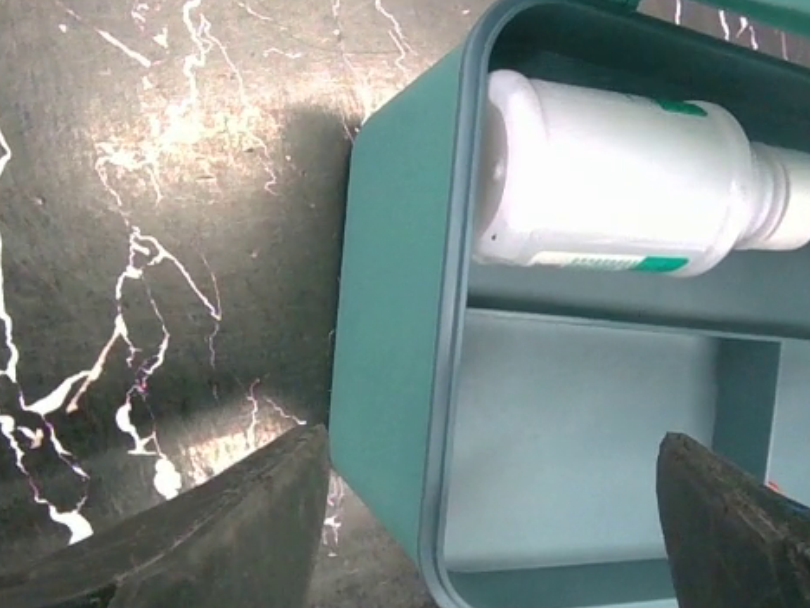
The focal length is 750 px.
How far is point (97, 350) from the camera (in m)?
0.26
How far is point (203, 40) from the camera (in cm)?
25.9
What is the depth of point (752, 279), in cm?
24.1
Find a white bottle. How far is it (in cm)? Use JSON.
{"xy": [629, 182], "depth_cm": 16.9}
